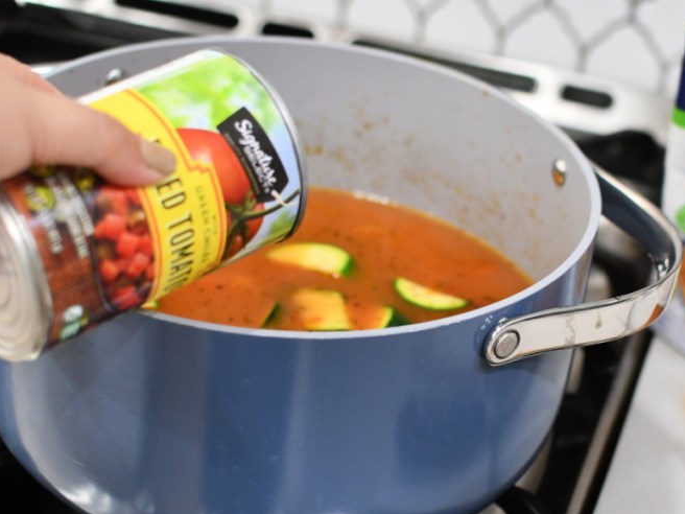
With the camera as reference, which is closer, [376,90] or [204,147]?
[204,147]

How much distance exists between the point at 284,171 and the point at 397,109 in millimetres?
286

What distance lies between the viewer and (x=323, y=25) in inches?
41.7

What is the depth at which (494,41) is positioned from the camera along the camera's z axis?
3.35 feet

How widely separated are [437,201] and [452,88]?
0.12 m

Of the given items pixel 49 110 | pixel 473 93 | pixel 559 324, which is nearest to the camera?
pixel 49 110

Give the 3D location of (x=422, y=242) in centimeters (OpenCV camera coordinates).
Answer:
(6, -1, 85)

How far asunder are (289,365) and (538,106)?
0.58 m

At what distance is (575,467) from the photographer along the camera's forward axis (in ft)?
2.39

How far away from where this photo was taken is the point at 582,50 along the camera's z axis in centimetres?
100

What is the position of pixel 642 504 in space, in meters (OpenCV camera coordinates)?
(0.19, 0.16, 0.71)

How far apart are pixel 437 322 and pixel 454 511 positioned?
0.14 metres

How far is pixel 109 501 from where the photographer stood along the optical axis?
573 millimetres

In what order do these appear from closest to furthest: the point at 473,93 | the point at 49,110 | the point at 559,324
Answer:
the point at 49,110 < the point at 559,324 < the point at 473,93

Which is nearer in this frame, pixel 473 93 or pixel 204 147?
pixel 204 147

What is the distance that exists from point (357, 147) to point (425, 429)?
351mm

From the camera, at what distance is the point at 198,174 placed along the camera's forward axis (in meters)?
0.49

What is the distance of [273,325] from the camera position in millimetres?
709

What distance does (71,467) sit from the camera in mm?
571

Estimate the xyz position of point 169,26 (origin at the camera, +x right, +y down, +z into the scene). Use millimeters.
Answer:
(-169, -226, 1087)

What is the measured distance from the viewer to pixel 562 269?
0.55m

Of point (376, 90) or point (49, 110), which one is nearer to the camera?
point (49, 110)

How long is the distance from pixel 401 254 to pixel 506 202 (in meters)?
0.09
